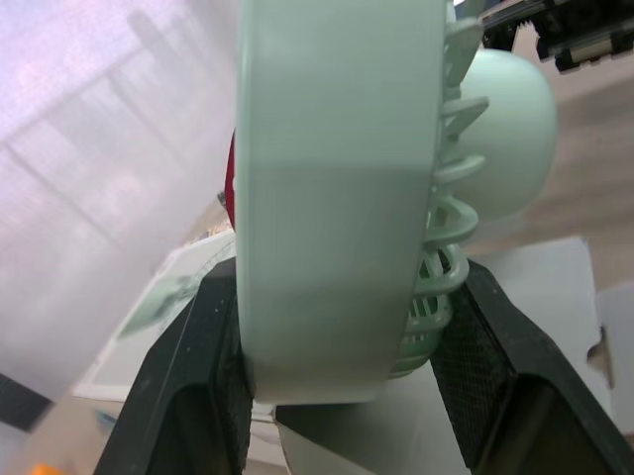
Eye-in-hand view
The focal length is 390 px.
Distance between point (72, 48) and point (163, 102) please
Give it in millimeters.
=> Approximately 184 millimeters.
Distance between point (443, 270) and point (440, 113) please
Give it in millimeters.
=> Approximately 28 millimeters.
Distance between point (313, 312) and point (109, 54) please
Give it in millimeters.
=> Approximately 916 millimeters.
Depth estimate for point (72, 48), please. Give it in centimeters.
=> About 73.2 centimeters.
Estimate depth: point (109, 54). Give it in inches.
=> That's 30.7 inches.
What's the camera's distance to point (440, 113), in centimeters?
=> Its depth is about 5.7 centimeters.
